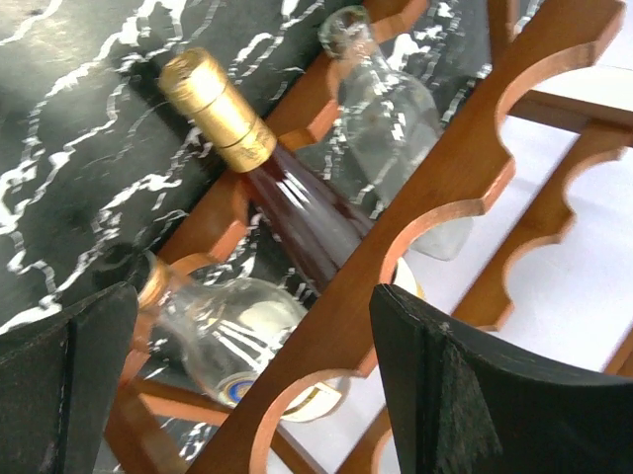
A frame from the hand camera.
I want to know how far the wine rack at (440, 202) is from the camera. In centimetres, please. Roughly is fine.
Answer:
21 centimetres
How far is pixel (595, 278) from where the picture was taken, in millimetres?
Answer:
509 millimetres
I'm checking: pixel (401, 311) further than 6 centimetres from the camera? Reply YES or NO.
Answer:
YES
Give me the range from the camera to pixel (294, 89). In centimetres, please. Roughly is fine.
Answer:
28 centimetres
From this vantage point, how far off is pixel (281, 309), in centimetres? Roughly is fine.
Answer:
30 centimetres
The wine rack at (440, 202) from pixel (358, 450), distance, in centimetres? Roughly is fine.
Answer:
25 centimetres
